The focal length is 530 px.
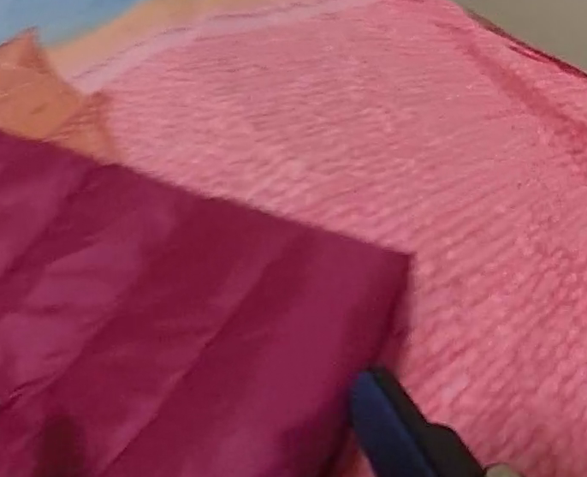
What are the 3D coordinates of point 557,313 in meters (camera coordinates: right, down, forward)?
(0.100, 0.027, 0.178)

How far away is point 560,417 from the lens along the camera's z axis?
0.507ft

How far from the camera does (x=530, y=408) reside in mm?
157

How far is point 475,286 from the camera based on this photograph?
18.6cm

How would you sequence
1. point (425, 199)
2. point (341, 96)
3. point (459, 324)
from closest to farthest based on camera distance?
point (459, 324), point (425, 199), point (341, 96)

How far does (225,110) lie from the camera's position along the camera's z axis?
24.7cm

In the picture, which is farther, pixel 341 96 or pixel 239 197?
pixel 341 96

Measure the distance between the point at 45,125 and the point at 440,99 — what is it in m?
0.200

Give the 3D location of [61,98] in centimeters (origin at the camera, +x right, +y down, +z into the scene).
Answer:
(-12.1, -7.6, 25.4)

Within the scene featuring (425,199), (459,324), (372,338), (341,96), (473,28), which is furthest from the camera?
(473,28)

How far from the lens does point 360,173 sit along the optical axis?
221mm

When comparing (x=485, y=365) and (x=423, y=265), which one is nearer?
(x=485, y=365)

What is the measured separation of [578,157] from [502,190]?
53 mm

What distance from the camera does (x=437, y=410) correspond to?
160mm

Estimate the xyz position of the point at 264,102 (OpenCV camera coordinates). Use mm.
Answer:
(-12, -66, 250)

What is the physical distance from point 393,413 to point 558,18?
1.061 metres

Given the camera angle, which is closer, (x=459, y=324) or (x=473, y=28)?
(x=459, y=324)

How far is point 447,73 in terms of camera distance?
26.5 centimetres

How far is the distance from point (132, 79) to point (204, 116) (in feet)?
0.176

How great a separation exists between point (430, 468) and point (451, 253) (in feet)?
0.401

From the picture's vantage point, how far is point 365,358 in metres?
0.146

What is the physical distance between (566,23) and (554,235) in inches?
36.13

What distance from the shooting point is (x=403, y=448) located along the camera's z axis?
9.2 centimetres
